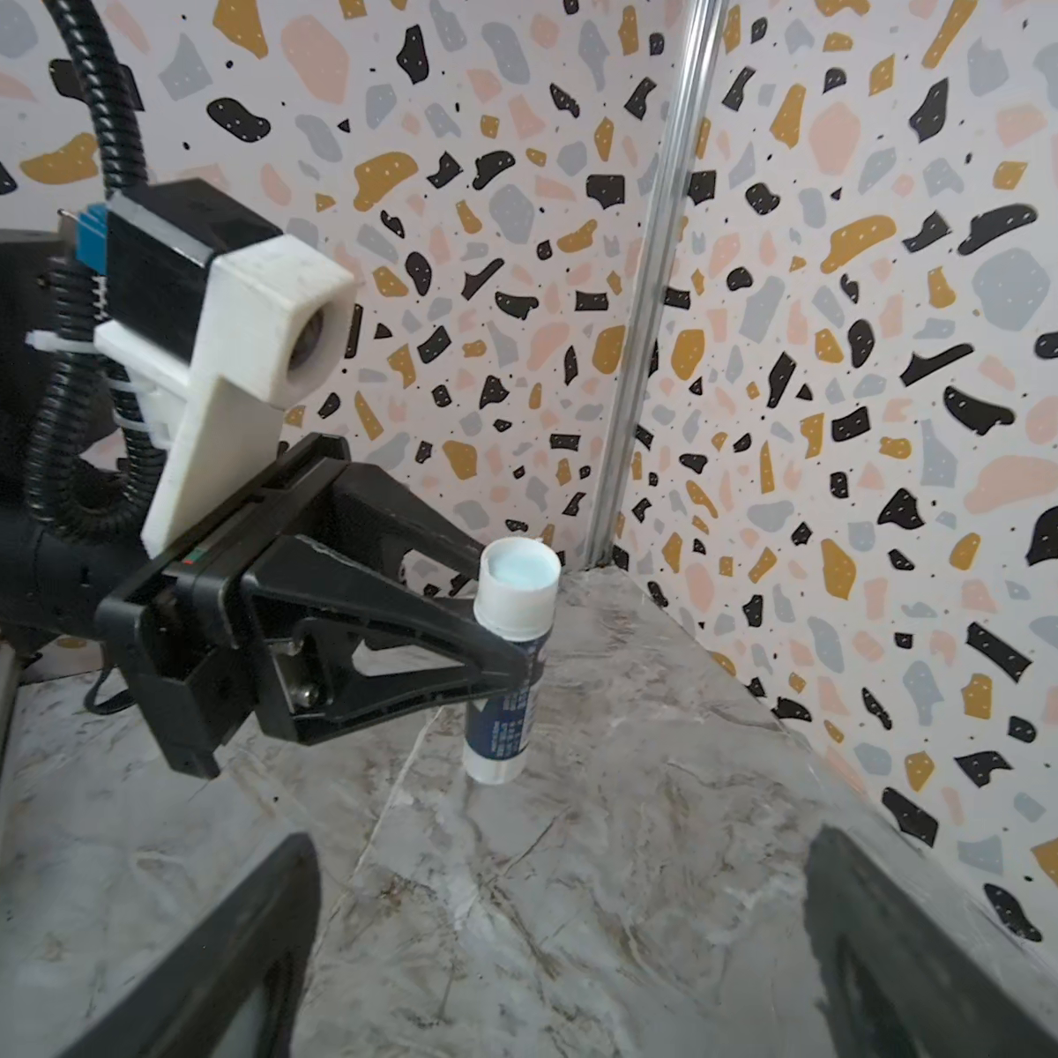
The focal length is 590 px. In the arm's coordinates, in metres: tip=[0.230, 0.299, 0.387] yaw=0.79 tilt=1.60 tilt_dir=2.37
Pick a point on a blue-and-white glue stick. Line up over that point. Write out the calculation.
Blue-and-white glue stick: at (517, 563)
Spot straight below the gripper: below the picture
Offset right in the picture ~ -0.012 m
Offset up in the picture ~ 0.091 m
Picture right, in the arm's axes = (cos(yaw), sin(yaw)) = (cos(0.79), sin(0.79)) = (0.704, 0.710)
Picture up, in the arm's axes = (-sin(yaw), cos(yaw)) = (-0.710, 0.704)
Move = offset right * picture right + offset up * picture up = -0.012 * (0.704, 0.710) + 0.091 * (-0.710, 0.704) = (-0.073, 0.056) m
Goal = tip + move = (0.230, 0.299) + (-0.073, 0.056) = (0.157, 0.355) m
Distance to move = sqrt((-0.073)**2 + 0.056**2) = 0.092 m
Lined up before the move (within 0.02 m)? 0.092 >= 0.02, so no
